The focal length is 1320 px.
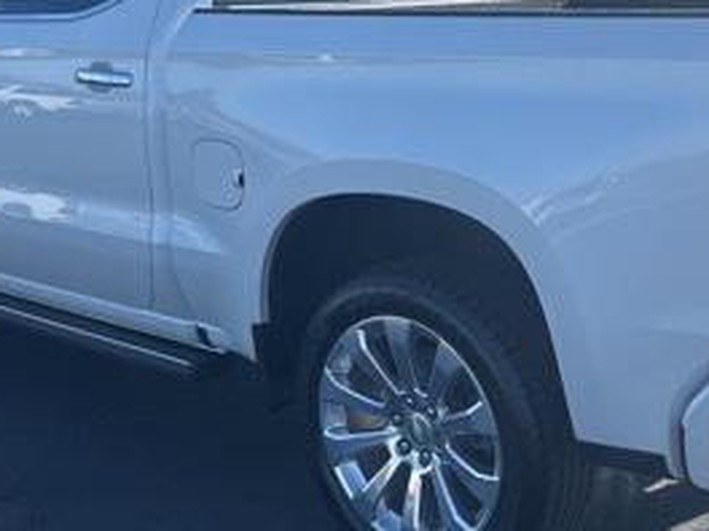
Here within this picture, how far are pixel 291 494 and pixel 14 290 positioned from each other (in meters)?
1.33

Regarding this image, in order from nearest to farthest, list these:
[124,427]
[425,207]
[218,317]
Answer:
[425,207] → [218,317] → [124,427]

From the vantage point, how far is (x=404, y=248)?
372 cm

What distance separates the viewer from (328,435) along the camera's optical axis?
3776 millimetres

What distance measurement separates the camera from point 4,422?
16.1 ft

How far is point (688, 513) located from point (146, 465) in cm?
180

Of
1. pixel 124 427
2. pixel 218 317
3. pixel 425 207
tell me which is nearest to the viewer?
pixel 425 207

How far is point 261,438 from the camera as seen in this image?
476 cm

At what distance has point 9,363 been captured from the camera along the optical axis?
18.3 feet

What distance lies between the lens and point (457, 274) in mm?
3414

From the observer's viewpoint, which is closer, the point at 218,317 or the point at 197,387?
the point at 218,317

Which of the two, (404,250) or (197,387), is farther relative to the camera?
(197,387)

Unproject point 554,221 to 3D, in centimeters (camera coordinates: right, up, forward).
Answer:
(45, 10, 297)

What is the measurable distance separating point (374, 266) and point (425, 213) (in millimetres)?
270

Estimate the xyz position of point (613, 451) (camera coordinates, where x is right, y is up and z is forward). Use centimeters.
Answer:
(60, -43, 305)

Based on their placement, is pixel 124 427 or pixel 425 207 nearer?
pixel 425 207

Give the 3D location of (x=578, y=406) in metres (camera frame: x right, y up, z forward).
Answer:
(0.52, -0.33, 3.08)

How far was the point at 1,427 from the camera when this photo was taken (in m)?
4.85

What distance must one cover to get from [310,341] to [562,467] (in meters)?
0.84

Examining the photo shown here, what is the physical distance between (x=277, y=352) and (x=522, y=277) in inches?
35.4

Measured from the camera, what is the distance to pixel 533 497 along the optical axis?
3.27m

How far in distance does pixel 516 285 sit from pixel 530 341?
164mm

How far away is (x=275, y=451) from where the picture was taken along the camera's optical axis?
15.2 ft
